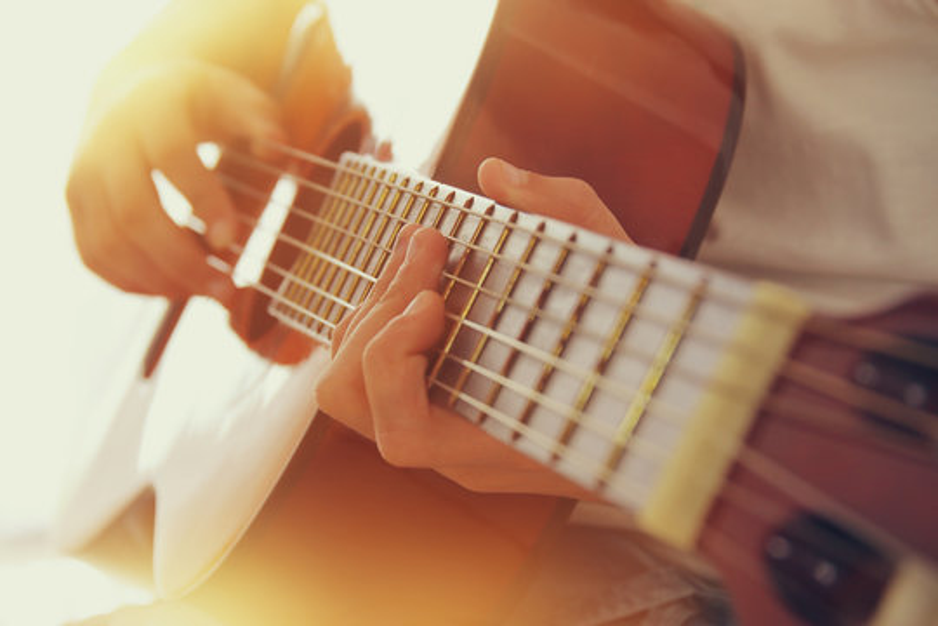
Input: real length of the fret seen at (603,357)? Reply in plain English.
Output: Looks like 0.04 m.
